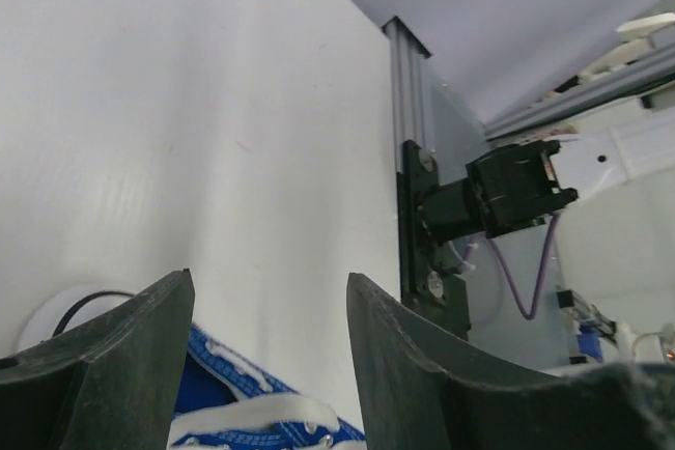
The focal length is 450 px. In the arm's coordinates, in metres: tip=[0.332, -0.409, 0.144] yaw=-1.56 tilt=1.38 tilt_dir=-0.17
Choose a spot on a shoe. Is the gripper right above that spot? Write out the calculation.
Shoe: pixel (250, 426)
Spot straight below the gripper: (112, 334)
Error right in the picture: about 0.052 m
Error up in the picture: about -0.045 m
Picture right, in the arm's axes = (cos(yaw), sin(yaw)) = (cos(-1.56), sin(-1.56)) = (0.011, -1.000)
Picture up, in the arm's axes = (-sin(yaw), cos(yaw)) = (1.000, 0.011)
Move = error right * picture right + error up * picture up = 0.052 * (0.011, -1.000) + (-0.045) * (1.000, 0.011) = (-0.044, -0.052) m
Goal = tip + move = (0.332, -0.409) + (-0.044, -0.052) = (0.288, -0.461) m
Distance to move = sqrt((-0.044)^2 + (-0.052)^2) = 0.068 m
Lined up (within 0.02 m)? 0.068 >= 0.02, so no
